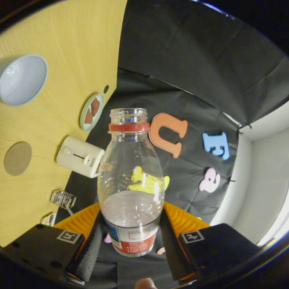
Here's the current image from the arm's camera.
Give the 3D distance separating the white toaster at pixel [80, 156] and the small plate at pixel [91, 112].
24.4 centimetres

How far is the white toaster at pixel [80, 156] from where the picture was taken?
40.2 centimetres

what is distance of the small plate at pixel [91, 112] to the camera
52.8 centimetres

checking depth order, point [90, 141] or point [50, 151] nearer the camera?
point [50, 151]

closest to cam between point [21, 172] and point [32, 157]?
point [21, 172]

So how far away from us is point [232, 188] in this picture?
124.9 centimetres

